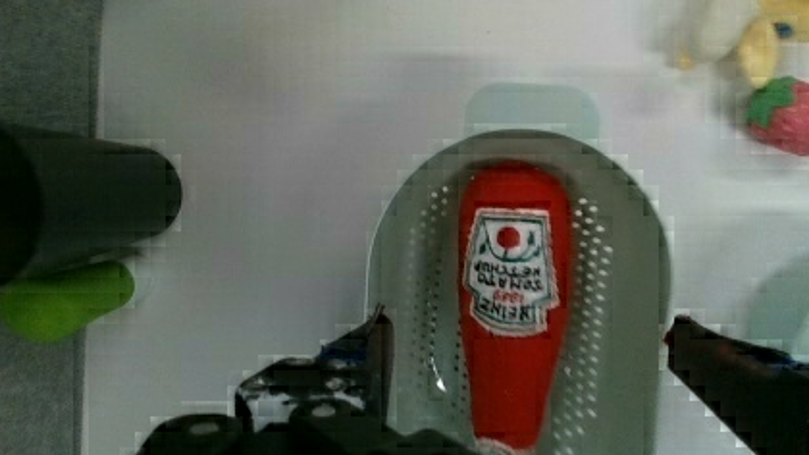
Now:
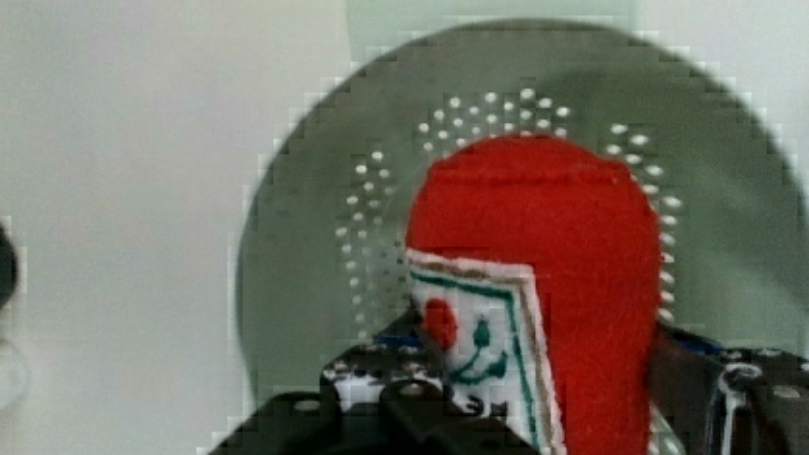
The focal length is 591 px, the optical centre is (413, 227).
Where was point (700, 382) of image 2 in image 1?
on the gripper
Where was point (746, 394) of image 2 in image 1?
on the gripper
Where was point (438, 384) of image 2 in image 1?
on the gripper
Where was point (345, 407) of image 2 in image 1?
on the gripper
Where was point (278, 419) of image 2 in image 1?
on the gripper
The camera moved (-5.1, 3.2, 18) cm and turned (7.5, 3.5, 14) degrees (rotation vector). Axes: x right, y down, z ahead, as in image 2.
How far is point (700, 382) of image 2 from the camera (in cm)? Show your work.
Same point in image 1: it moves with the camera, so can't triangulate
Depth: about 12.7 cm
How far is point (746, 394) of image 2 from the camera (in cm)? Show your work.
Same point in image 1: it moves with the camera, so can't triangulate
Depth: about 11.3 cm
